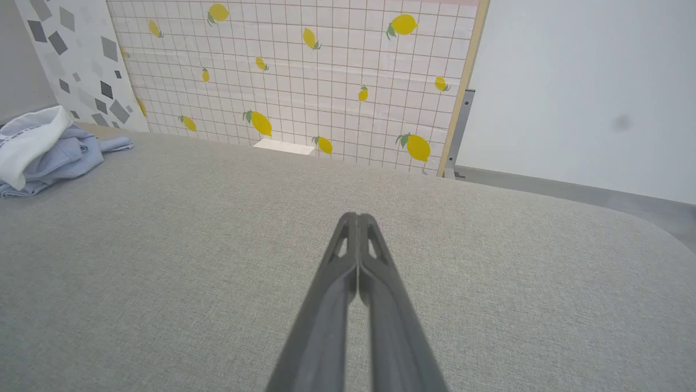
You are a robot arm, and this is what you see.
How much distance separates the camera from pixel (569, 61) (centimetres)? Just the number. 86.8
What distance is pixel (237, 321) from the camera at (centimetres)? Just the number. 23.9
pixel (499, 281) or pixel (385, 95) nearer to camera pixel (499, 281)
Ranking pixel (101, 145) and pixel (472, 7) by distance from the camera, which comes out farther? pixel (472, 7)
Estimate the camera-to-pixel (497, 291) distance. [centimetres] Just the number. 27.3
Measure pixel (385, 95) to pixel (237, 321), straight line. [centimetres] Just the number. 80.8
